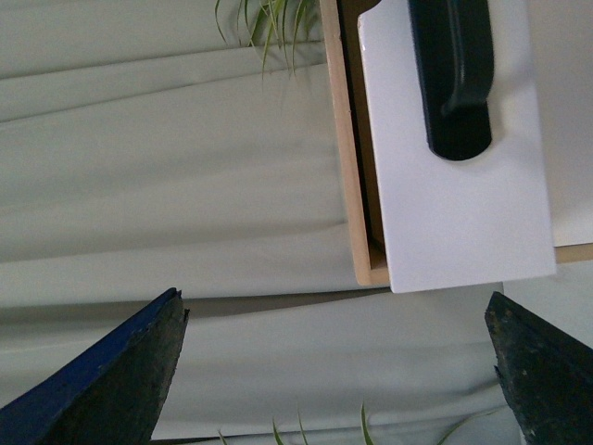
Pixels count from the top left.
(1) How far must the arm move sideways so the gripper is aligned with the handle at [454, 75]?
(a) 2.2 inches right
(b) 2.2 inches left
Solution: a
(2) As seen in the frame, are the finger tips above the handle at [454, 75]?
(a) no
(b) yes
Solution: a
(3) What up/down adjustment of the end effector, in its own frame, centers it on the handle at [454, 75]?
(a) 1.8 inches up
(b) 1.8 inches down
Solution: a
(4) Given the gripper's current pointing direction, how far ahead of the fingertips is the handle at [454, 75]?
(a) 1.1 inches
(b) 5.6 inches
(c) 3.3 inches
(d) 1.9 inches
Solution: c
